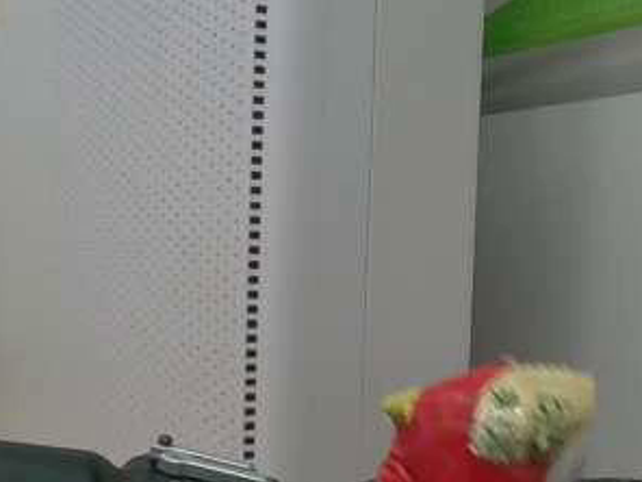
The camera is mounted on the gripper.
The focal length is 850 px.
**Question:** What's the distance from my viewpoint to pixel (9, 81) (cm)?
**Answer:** 150.2

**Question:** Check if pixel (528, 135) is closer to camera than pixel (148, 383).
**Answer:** no

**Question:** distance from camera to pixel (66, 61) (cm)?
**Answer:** 120.3

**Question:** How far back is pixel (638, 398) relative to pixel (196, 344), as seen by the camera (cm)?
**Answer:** 15.7

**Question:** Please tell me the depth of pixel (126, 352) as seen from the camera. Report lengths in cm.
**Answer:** 102.1

